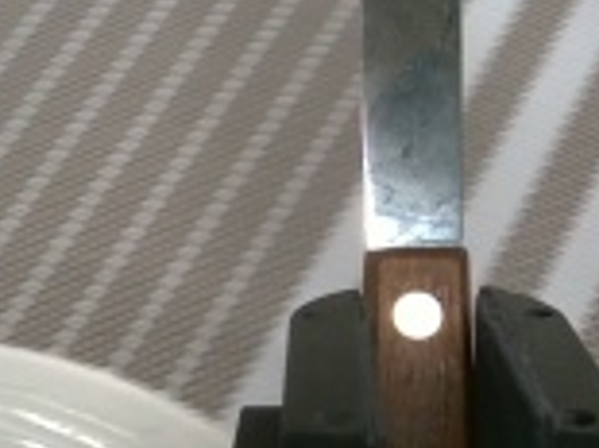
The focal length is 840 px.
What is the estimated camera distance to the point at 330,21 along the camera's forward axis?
0.671 feet

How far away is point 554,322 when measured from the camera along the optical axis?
0.09 meters

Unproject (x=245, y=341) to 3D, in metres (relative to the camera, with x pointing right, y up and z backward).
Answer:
(-0.011, -0.025, -0.174)

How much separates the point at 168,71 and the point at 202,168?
27 mm

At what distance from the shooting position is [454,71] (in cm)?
10.0

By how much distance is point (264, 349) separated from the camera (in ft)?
0.57

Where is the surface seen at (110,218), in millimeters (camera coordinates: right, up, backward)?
(-41, 1, -187)

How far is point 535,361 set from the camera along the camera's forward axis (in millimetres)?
82

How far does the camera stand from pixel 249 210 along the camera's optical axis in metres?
0.19

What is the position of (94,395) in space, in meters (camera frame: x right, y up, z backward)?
(-0.033, -0.028, -0.137)

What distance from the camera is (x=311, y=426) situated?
0.07m

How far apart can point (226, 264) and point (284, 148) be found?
3.0 cm

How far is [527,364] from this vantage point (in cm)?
8.1

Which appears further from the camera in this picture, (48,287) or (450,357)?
(48,287)

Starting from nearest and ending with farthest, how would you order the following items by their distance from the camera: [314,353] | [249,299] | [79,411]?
[314,353] < [79,411] < [249,299]

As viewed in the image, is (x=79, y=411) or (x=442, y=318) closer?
(x=442, y=318)

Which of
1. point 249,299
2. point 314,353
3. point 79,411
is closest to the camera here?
point 314,353

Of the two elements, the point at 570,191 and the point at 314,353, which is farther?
the point at 570,191

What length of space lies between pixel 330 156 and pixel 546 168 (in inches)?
1.89

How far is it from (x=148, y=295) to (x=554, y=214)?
0.09 m

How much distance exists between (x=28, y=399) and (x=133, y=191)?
0.06 m

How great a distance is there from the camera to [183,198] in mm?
188

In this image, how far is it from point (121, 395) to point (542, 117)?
0.371 ft
